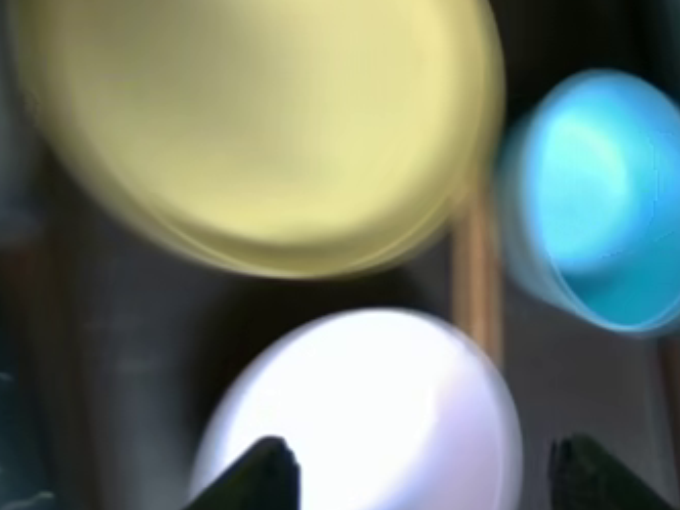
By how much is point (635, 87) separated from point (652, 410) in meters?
0.18

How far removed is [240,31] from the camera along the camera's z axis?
28.0 cm

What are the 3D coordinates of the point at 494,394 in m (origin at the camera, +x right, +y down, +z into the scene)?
(0.063, 0.056, 0.266)

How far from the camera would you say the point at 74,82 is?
0.25 meters

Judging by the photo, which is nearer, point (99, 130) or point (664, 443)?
point (99, 130)

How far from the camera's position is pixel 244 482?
0.260 ft

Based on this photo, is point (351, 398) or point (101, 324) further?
point (351, 398)

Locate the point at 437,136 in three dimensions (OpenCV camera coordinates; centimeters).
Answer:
(4.6, -5.6, 30.7)

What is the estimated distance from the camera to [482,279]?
12.61 inches

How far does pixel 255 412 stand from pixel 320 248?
73mm

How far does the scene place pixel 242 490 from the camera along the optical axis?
3.02 inches

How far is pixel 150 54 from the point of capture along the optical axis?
10.50 inches

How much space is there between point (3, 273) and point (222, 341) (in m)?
0.08

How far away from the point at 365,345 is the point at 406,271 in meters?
0.05

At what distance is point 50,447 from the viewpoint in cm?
24.8

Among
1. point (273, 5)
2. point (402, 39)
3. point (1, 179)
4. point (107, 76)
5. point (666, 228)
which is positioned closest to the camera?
point (1, 179)

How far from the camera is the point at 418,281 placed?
1.009 ft

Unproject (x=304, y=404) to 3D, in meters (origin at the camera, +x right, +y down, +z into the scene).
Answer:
(-0.014, 0.061, 0.280)

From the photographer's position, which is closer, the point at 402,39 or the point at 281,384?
the point at 281,384

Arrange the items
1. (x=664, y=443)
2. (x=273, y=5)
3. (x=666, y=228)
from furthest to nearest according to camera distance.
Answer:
(x=664, y=443), (x=666, y=228), (x=273, y=5)

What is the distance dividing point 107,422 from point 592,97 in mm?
253

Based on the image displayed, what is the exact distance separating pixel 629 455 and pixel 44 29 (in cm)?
34.2

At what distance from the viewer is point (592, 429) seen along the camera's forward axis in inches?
13.48
